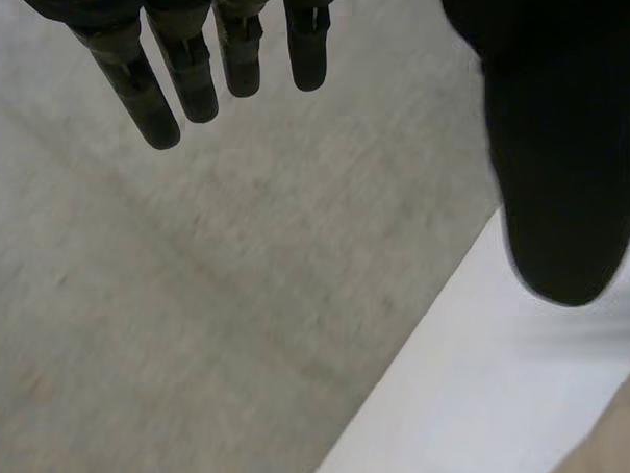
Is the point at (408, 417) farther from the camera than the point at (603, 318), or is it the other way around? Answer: The point at (408, 417).
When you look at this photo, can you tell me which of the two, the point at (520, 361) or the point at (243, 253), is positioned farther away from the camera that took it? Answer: The point at (243, 253).
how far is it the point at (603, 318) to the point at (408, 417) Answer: 0.290 meters.
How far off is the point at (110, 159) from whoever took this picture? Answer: 0.673 meters.
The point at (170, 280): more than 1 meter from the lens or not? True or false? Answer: False.
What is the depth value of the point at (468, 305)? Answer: 0.703 meters.
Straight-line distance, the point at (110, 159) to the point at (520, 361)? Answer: 0.685 meters.
